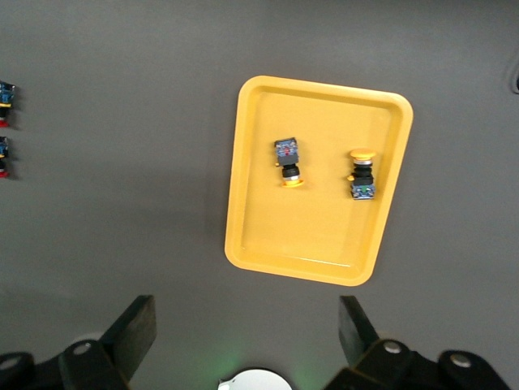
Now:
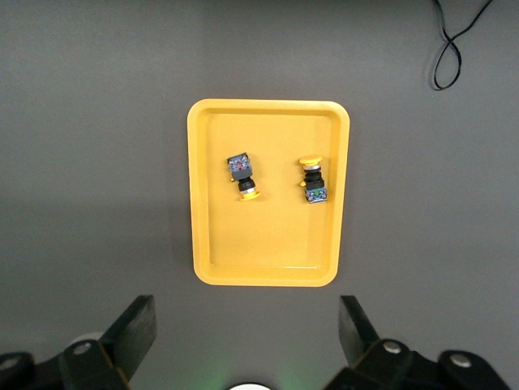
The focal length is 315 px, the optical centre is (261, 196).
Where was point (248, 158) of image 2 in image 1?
[296, 144]
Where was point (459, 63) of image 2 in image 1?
out of view
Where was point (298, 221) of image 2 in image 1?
[338, 216]
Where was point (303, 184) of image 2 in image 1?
[351, 178]
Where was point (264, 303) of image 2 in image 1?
[290, 293]
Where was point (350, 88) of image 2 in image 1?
[418, 82]
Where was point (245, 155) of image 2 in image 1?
[294, 140]
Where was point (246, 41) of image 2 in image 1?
[313, 17]
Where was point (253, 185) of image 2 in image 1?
[297, 173]
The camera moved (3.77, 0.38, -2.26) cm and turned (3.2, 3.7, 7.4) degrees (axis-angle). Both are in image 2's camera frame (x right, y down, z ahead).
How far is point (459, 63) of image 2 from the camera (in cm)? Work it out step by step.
Same point in image 1: out of view, so can't triangulate
Estimated depth ~ 50.9 cm
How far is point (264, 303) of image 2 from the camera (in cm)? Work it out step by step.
Same point in image 1: (290, 293)
Lens distortion: small
With the camera's turn undone = (290, 293) rotated by (-3.2, -3.7, -7.4) degrees = (284, 309)
Shift in x = 284 - 264 = 20 px
Pixels from centre = 284 - 261 = 23 px
Depth = (focal length * move right - pixels from centre * move ahead) / shift = (315 * 3.77 - 23 * (-2.26)) / 20 = (1187.55 - (-51.98)) / 20 = 1239.53 / 20 = 62.0 cm
